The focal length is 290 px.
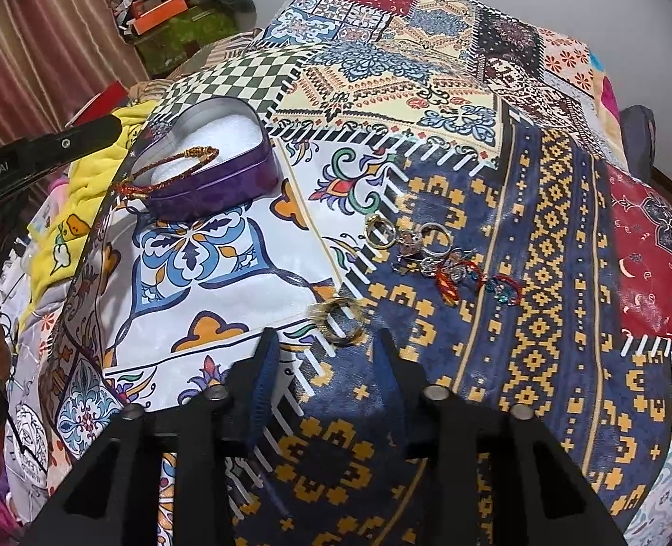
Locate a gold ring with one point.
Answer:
[339, 325]

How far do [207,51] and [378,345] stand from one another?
1.229m

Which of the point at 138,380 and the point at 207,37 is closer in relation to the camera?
the point at 138,380

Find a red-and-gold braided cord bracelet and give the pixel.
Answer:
(175, 168)

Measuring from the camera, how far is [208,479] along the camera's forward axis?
0.046 metres

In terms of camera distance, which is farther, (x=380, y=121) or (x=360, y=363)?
(x=380, y=121)

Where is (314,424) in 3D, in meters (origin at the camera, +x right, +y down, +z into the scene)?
(-0.009, 0.065, 0.114)

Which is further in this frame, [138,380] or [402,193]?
[402,193]

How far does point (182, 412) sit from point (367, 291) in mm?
99

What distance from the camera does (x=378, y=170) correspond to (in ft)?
0.555

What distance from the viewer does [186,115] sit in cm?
18.3

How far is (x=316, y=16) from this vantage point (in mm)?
409

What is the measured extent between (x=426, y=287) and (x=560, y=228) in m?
0.097

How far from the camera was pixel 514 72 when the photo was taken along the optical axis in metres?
0.342

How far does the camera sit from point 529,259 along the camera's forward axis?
142mm

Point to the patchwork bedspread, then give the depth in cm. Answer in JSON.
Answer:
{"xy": [545, 332], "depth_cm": 11.5}

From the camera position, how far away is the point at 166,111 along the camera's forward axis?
0.749 feet

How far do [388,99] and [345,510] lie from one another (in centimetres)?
24.0

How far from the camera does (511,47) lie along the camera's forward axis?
0.349 metres

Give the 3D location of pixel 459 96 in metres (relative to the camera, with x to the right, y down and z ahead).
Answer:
(0.099, -0.137, 0.185)
